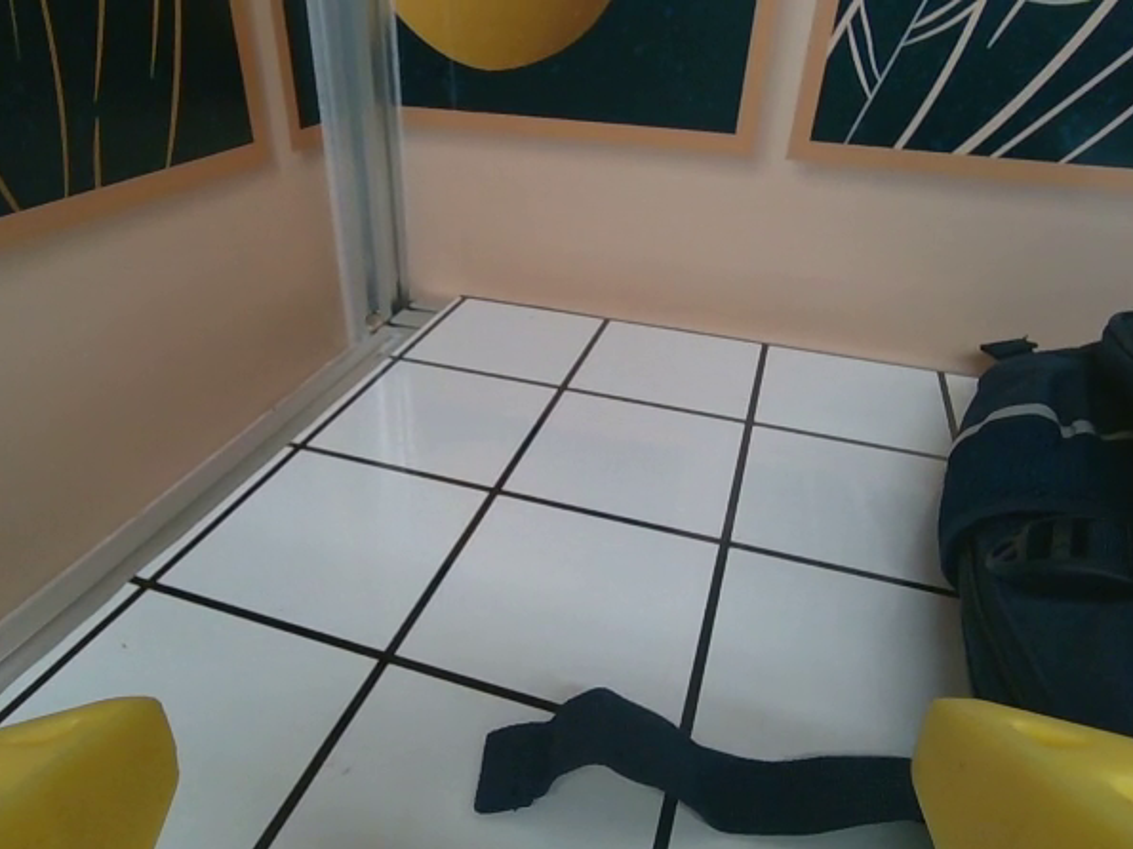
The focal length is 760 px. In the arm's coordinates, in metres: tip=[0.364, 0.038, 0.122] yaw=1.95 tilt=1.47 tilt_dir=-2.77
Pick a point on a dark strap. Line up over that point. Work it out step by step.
Dark strap: pixel (688, 771)
Spot straight below the gripper: below the picture
Error right in the picture ≈ 0.045 m
Error up in the picture ≈ 0.073 m
Picture right, in the arm's axes = (cos(yaw), sin(yaw)) = (cos(1.95), sin(1.95)) = (-0.370, 0.929)
Picture up, in the arm's axes = (-sin(yaw), cos(yaw)) = (-0.929, -0.370)
Move = error right * picture right + error up * picture up = 0.045 * (-0.370, 0.929) + 0.073 * (-0.929, -0.370) = (-0.084, 0.015) m
Goal = tip + move = (0.364, 0.038) + (-0.084, 0.015) = (0.280, 0.053) m
Distance to move = sqrt((-0.084)^2 + 0.015^2) = 0.085 m
Already lined up (within 0.02 m)? 0.085 >= 0.02, so no
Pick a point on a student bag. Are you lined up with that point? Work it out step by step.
Student bag: pixel (1053, 532)
Spot straight below the gripper: below the picture
Error right in the picture ≈ 0.158 m
Error up in the picture ≈ 0.120 m
Picture right, in the arm's axes = (cos(yaw), sin(yaw)) = (cos(1.95), sin(1.95)) = (-0.370, 0.929)
Picture up, in the arm's axes = (-sin(yaw), cos(yaw)) = (-0.929, -0.370)
Move = error right * picture right + error up * picture up = 0.158 * (-0.370, 0.929) + 0.120 * (-0.929, -0.370) = (-0.170, 0.102) m
Goal = tip + move = (0.364, 0.038) + (-0.170, 0.102) = (0.194, 0.140) m
Distance to move = sqrt((-0.170)^2 + 0.102^2) = 0.198 m
Lined up (within 0.02 m)? 0.198 >= 0.02, so no
